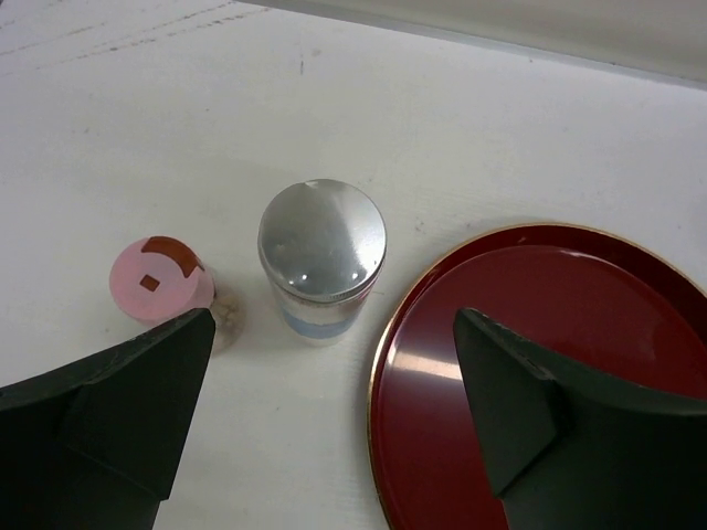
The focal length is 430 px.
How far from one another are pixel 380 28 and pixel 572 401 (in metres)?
0.44

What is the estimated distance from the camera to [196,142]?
14.68 inches

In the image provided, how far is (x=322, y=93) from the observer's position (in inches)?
15.64

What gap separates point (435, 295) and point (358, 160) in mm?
136

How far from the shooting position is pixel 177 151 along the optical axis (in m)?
0.37

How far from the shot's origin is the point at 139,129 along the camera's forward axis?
0.37 m

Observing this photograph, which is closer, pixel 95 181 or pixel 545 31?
pixel 95 181

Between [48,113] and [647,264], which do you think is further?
[48,113]

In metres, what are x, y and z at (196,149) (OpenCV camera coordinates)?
(-0.129, -0.105, 0.371)

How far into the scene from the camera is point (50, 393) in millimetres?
78

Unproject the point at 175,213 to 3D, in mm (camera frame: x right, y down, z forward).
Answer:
(-140, -47, 352)

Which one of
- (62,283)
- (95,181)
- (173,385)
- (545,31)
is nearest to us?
(173,385)

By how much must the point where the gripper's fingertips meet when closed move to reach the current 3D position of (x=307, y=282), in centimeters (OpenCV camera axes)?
(-1.2, -1.2, 3.9)

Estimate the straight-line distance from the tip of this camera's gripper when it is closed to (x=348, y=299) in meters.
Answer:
0.05

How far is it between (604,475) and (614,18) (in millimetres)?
488

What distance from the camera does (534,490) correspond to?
0.281ft

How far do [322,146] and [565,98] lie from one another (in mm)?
244

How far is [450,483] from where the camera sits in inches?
11.84

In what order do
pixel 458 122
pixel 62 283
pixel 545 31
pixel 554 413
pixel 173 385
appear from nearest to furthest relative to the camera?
pixel 554 413 < pixel 173 385 < pixel 62 283 < pixel 458 122 < pixel 545 31

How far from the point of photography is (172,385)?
119 millimetres

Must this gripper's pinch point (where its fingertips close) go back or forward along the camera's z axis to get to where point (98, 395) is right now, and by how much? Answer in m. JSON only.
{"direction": "back", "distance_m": 0.064}

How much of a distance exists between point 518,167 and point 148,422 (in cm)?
37.3

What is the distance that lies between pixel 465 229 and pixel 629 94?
23.5cm

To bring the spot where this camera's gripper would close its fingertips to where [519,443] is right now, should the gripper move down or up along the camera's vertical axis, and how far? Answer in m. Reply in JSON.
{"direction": "down", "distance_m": 0.021}

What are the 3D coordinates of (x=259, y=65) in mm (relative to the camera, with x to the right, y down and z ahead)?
(-81, -193, 402)

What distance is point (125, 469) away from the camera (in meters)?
0.10
